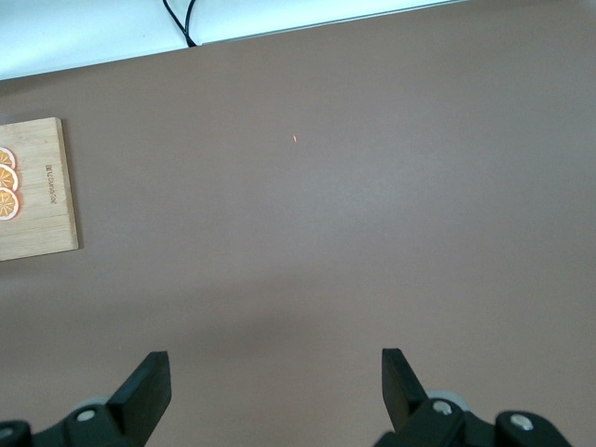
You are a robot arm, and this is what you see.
<question>Find the depth of the point at <329, 50>. Report lengths in centimetres.</question>
<answer>roughly 63.2 cm</answer>
<question>the point at <359, 165> further than 35 cm from cam
True or false?</question>
<answer>true</answer>
<question>Tell me the distance between the camera and the point at <432, 49>. Report lengths in centimetres.</question>
<answer>roughly 62.6 cm</answer>
<question>Tell me the distance between the camera and the point at <159, 345>. Report lengths in centimetres.</question>
<answer>roughly 64.1 cm</answer>
<question>What's the length of the vector from the point at <520, 74> to the point at <432, 49> in centimetres?</question>
<answer>roughly 15.7 cm</answer>
<question>depth of the point at <520, 74>
Report lengths in centimetres.</question>
<answer>roughly 62.1 cm</answer>
